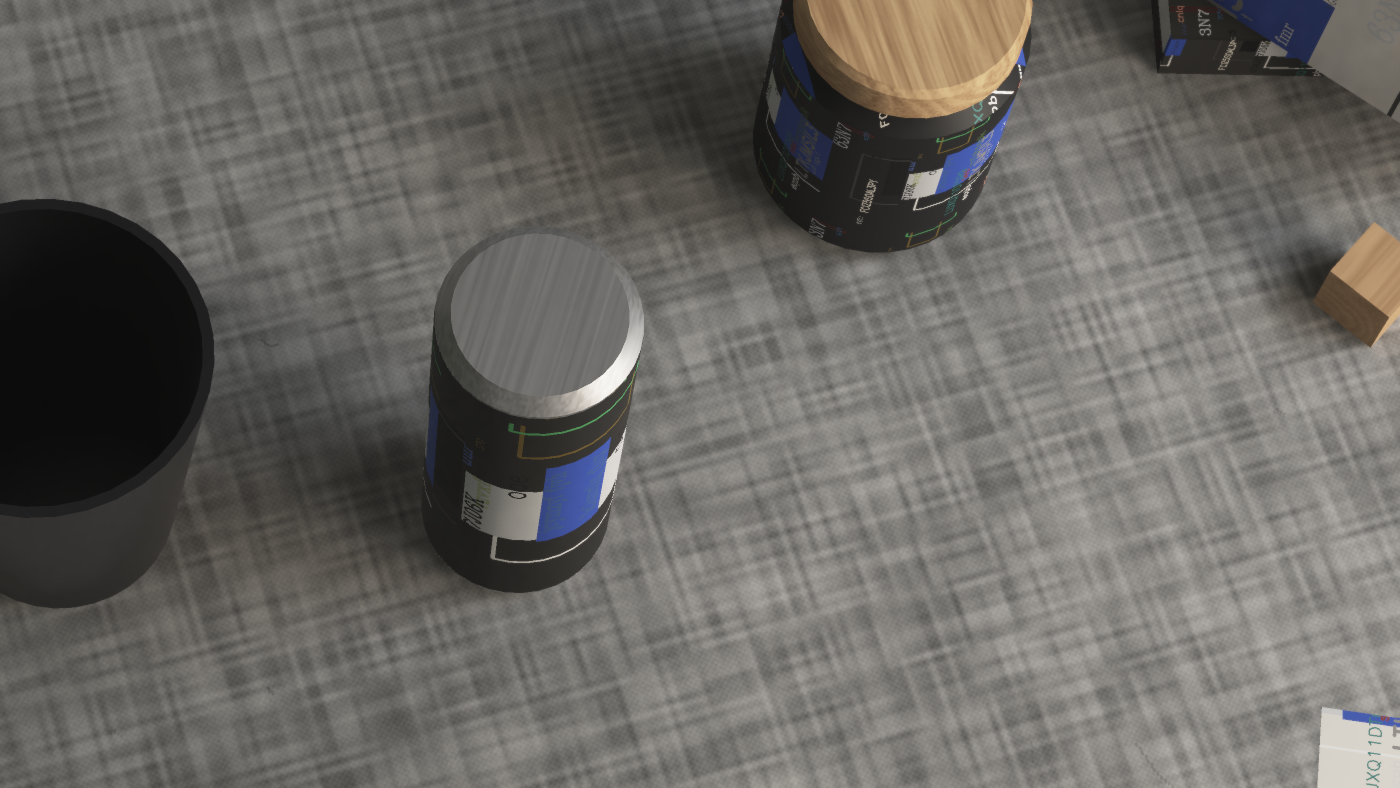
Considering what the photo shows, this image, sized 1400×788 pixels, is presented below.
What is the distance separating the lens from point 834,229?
43.82 inches

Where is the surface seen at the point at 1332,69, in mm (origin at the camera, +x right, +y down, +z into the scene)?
(187, -96, 1135)

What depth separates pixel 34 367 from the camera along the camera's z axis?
106.2 cm

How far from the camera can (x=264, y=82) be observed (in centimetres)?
113.2

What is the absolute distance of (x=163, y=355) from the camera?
40.61 inches

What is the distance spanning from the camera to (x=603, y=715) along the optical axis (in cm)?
106.4

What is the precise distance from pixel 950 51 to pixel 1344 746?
226 millimetres

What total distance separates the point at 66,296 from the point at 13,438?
0.06 m

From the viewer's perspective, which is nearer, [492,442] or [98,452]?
[492,442]

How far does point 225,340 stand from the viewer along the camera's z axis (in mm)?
1098

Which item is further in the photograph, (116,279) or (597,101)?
(597,101)

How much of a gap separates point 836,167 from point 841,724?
0.513 ft

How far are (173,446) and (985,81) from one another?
0.24m

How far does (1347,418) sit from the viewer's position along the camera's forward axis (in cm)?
112.1

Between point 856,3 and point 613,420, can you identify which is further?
point 856,3

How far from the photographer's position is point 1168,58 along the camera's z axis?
1.15 meters

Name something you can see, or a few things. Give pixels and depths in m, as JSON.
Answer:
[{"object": "block", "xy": [1365, 286], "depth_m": 1.114}]

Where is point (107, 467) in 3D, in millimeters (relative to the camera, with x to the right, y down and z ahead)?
(-166, 21, 1075)
